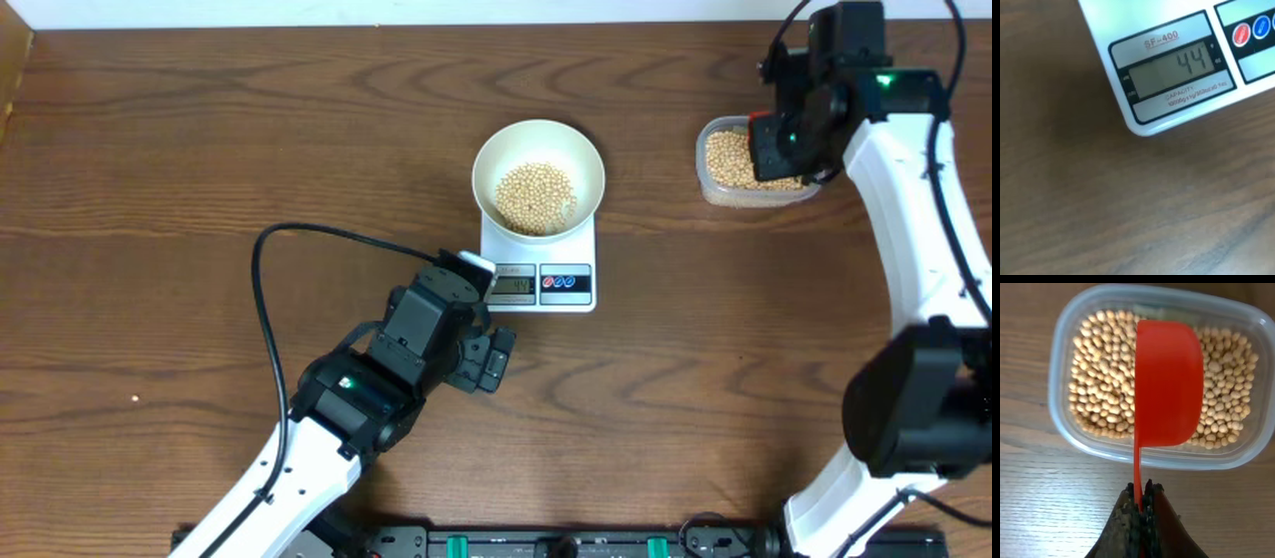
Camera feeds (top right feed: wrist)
Q1. distance from camera to the spot at (1165, 152), in cm? Roughly is fine. Don't use digits.
A1. Twenty-three centimetres

Q2. Using depth, how far is the spot at (1103, 246) from the spot at (1222, 119), in cm? Roughly is fine. Don't use digits.
A2. Eleven centimetres

Q3. For this image, determine the depth of the scale near (1204, 51). Report lengths in cm. Roughly is fine. Don't use digits.
A3. Twenty-three centimetres

Q4. What distance is there between the spot at (1021, 103) and the scale near (1204, 51), in cm? Roughly is fine. Don't use digits.
A4. Twelve centimetres

Q5. Camera-to-spot at (1177, 106) range, in cm? Roughly is fine. Don't use digits.
A5. Twenty-two centimetres

Q6. What's the camera depth reading for the spot at (1209, 254), in cm? Roughly is fine. Don't use digits.
A6. Twenty-two centimetres

Q7. In this picture, how far from the camera is the spot at (1181, 272), in cm? Roughly is fine. Don't use digits.
A7. Twenty-two centimetres

Q8. Guess how far the spot at (1103, 246) is from the lens. Report lengths in cm. Roughly is fine. Don't use digits.
A8. Twenty-two centimetres

